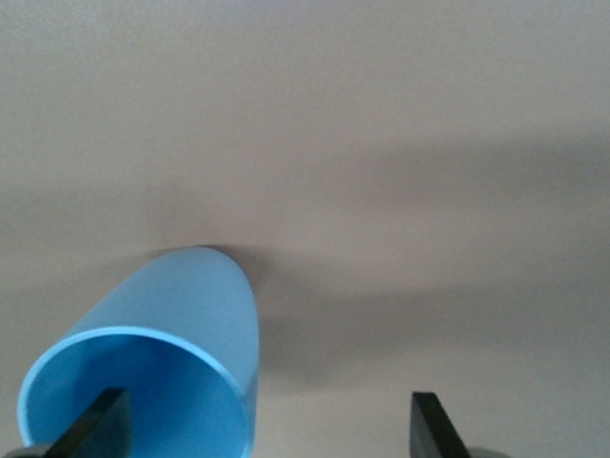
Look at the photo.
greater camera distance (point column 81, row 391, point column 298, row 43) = Point column 298, row 43
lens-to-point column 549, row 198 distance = 233 millimeters
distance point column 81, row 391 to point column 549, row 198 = 226 millimeters
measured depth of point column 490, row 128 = 222 millimeters
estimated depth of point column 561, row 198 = 232 millimeters
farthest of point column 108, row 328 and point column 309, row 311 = Point column 309, row 311
